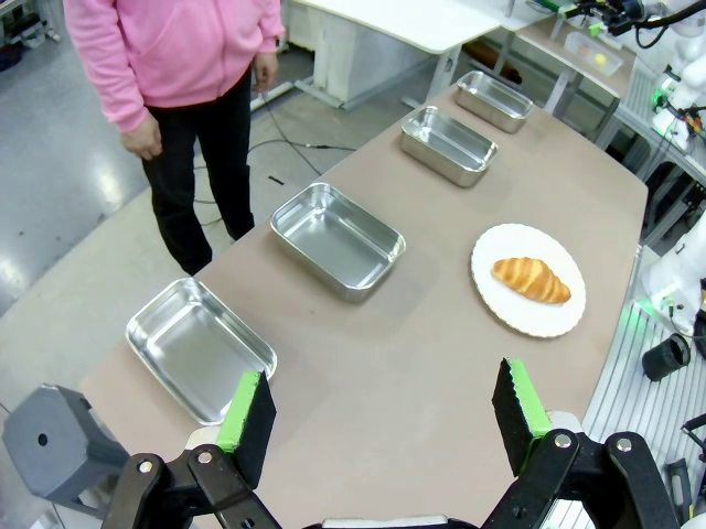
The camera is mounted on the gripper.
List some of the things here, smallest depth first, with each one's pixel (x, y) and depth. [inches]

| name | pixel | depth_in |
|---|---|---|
| rectangular metal tray | [191, 342] | 20.4 |
| white plate | [533, 319] | 23.6 |
| croissant | [531, 278] | 23.8 |
| rectangular metal tray | [350, 249] | 24.6 |
| black cup | [672, 354] | 26.2 |
| gray plastic stool | [52, 439] | 29.5 |
| rectangular metal tray | [437, 140] | 32.0 |
| rectangular metal tray | [498, 104] | 36.5 |
| white desk | [439, 28] | 47.7 |
| clear plastic container | [584, 46] | 56.1 |

